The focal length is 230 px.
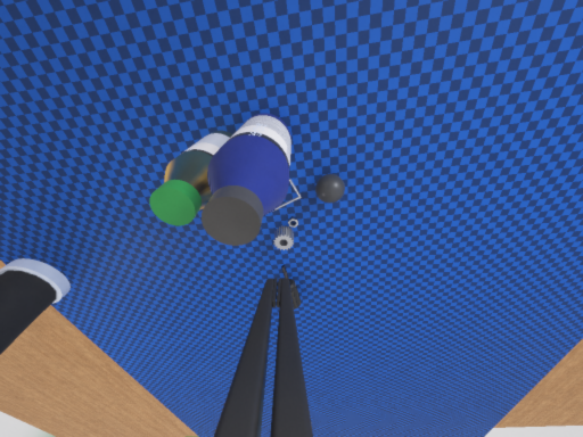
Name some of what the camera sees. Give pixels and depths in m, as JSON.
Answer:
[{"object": "gear", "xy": [286, 235], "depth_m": 0.304}, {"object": "ball", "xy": [329, 188], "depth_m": 0.251}, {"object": "screwdriver", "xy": [294, 289], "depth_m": 0.363}, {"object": "hex key", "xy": [294, 198], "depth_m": 0.294}, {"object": "bottle", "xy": [249, 172], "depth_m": 0.130}]

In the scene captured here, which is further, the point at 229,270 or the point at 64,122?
the point at 229,270

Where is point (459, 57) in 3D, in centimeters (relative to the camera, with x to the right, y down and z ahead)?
(15.7, -15.1, 21.2)

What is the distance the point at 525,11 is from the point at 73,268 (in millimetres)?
638

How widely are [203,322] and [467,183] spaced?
1.620ft

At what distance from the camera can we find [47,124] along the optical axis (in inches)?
9.82

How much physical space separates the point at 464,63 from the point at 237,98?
0.726 ft

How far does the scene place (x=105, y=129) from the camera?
0.251 meters

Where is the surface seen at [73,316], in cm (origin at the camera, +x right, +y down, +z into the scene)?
(-42.6, 19.2, 44.3)

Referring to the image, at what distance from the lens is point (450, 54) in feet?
0.692

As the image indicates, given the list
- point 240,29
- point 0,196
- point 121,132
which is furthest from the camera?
point 0,196

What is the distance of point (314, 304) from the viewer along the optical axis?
41.2 cm

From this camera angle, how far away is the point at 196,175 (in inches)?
6.56

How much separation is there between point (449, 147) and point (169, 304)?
19.56 inches

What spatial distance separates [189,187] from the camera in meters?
0.156

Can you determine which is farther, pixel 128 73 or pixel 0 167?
pixel 0 167

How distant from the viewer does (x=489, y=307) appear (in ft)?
1.349

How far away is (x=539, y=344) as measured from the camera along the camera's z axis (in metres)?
0.474
